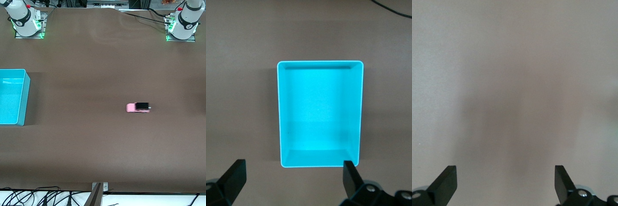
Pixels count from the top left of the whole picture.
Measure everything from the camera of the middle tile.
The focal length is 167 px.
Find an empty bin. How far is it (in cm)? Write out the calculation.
Position in the image: (319, 63)
Edge pixels: (320, 60), (320, 167)
Apparent size = 167 - 60 = 107 px
True size ≈ 32.0 cm
Depth = focal length * true size / apparent size = 167 * 32.0 / 107 = 49.9 cm
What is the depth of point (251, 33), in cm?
53.7
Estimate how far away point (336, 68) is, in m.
0.552
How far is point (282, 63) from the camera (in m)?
0.469
